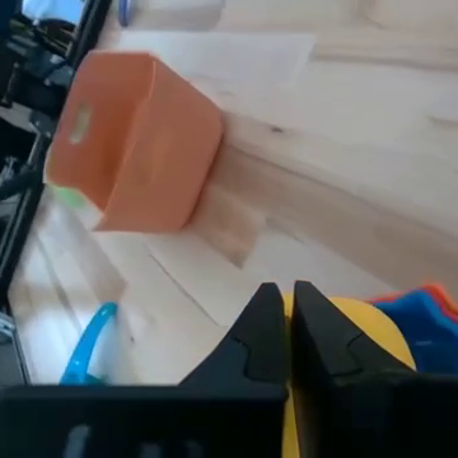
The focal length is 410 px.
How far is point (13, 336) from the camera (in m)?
0.680
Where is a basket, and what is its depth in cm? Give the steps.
Location: (141, 159)
Edges: (101, 229), (166, 64)
Apparent size = sqrt((166 - 101)^2 + (229 - 64)^2) = 177 px
Physical size: about 13.1 cm
Distance = focal length * physical size / apparent size = 410 * 13.1 / 177 = 30.3 cm
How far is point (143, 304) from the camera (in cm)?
39.0
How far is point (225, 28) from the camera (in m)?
0.392
